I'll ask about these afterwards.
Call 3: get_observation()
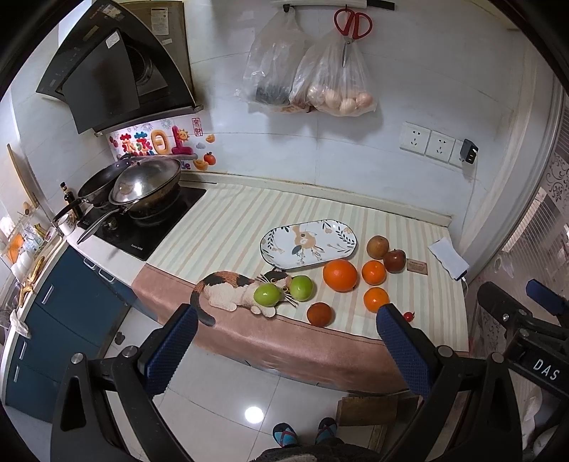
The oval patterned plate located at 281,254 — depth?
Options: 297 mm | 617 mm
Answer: 617 mm
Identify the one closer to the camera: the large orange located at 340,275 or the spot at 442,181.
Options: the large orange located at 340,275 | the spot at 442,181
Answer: the large orange located at 340,275
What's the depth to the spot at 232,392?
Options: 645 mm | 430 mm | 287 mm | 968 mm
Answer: 968 mm
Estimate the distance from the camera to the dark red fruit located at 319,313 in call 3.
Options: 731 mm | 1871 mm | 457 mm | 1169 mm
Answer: 457 mm
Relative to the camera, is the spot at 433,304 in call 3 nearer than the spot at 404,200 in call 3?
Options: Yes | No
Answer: Yes
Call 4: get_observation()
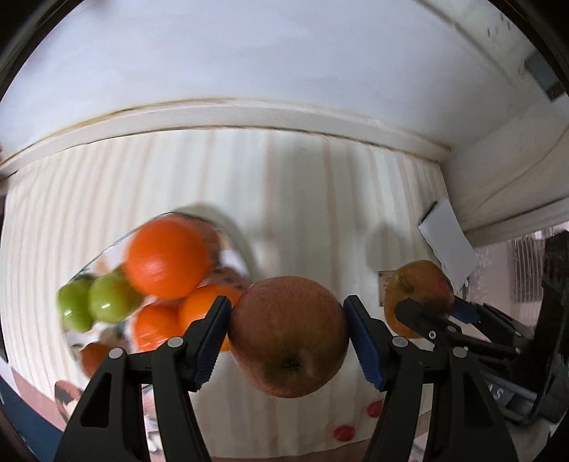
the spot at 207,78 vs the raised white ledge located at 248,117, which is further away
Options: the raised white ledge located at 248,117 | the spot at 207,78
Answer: the raised white ledge located at 248,117
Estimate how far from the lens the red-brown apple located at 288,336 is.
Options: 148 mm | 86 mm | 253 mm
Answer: 86 mm
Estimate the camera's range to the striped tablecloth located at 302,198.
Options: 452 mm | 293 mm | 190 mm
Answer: 293 mm
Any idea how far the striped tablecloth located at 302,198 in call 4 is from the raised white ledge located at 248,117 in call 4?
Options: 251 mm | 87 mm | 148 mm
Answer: 148 mm
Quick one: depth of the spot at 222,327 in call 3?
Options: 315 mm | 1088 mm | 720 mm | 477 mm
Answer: 477 mm
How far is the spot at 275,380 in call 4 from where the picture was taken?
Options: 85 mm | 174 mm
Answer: 85 mm
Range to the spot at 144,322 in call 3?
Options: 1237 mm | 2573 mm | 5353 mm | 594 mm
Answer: 1237 mm
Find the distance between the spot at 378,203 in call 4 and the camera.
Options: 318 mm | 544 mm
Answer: 318 mm
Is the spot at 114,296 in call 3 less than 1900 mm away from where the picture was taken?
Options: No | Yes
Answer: Yes
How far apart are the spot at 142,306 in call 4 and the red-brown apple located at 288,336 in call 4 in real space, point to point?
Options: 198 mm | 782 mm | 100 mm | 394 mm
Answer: 198 mm
